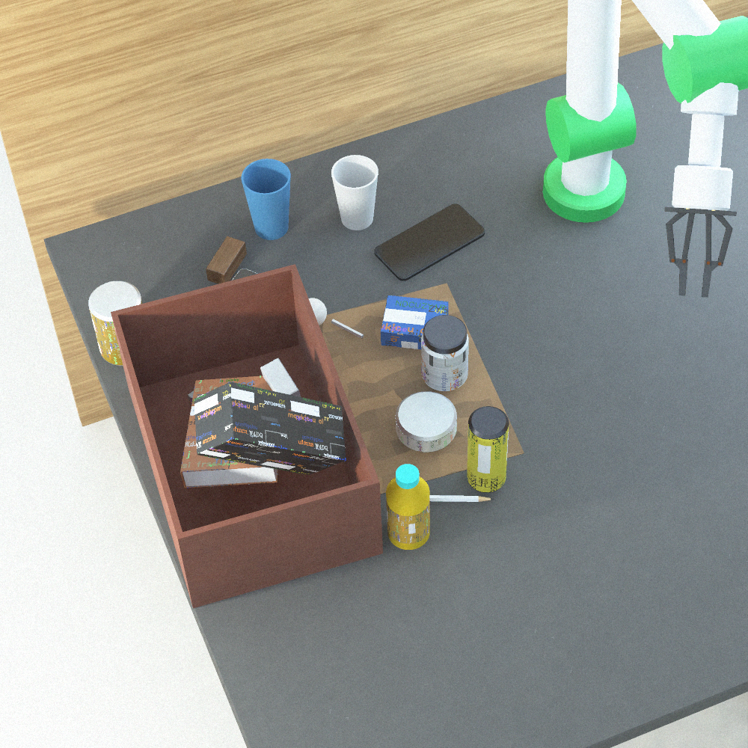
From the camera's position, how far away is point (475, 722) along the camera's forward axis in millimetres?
2186

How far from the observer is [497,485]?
2377mm

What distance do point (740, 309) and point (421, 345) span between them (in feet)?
1.60

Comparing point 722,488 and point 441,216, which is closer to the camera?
point 722,488

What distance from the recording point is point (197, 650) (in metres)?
2.97

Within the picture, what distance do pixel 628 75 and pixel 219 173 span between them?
27.10 inches

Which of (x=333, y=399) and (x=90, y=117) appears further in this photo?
(x=90, y=117)

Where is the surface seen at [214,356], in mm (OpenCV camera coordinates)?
(-228, -25, 2509)

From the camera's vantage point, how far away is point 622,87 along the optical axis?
2571 mm

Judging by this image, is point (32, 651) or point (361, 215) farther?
point (32, 651)

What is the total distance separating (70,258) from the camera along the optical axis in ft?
8.75

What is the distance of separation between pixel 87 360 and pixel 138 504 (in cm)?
27.4

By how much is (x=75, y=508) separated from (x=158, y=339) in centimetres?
79.7

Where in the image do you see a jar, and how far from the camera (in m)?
(444, 353), 2.423 m

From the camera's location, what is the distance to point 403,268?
2.63 metres

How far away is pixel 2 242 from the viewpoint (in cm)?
353.9

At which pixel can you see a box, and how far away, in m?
(408, 320), 2.533 m

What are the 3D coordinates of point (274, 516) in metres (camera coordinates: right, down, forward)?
(-0.123, 0.177, 2.187)

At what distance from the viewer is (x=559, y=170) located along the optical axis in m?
2.70
